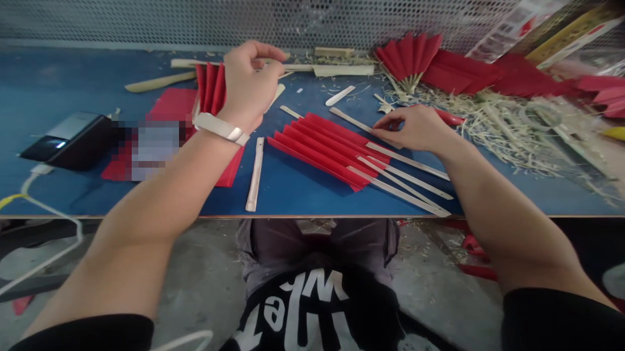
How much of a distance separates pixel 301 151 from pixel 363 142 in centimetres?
12.8

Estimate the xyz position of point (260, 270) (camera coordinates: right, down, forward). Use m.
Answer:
(-0.144, 0.347, 0.416)

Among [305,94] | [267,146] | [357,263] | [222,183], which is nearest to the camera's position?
[222,183]

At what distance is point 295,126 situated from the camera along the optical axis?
30.7 cm

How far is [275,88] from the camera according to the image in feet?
0.694

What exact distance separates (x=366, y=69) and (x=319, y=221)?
0.991 metres

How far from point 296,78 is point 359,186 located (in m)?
0.402

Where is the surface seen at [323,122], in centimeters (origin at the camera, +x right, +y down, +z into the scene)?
(2.2, -14.3, 32.9)

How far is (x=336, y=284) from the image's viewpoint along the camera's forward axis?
0.368 metres

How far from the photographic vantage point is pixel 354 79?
42.6cm

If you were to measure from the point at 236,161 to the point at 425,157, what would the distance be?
0.370 m

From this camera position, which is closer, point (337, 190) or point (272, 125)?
point (337, 190)

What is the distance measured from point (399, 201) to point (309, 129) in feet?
0.769

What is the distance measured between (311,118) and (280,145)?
106 mm

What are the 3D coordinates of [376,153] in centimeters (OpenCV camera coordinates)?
(12.2, -5.5, 31.1)

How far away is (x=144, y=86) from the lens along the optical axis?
35.9cm

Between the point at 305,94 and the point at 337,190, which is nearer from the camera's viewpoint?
the point at 337,190

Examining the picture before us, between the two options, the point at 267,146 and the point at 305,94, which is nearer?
the point at 267,146

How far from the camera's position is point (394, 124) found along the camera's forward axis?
0.341 m

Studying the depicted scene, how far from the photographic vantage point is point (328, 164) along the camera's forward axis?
0.281 m

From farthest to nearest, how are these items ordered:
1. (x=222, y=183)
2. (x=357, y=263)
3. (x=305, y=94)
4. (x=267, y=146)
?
(x=357, y=263) > (x=305, y=94) > (x=267, y=146) > (x=222, y=183)

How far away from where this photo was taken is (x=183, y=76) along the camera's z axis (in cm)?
37.6

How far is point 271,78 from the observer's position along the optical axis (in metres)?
0.204
